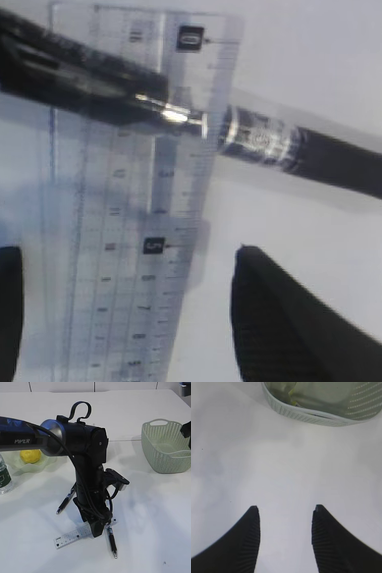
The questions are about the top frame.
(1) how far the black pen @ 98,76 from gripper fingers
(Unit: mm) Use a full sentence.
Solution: Distance from the claw tips to the black pen @ 98,76 is estimated at 52 millimetres.
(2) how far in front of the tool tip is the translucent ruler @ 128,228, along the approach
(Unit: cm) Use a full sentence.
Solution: Along the tool axis, the translucent ruler @ 128,228 sits beyond the tool tip by 0.5 centimetres.
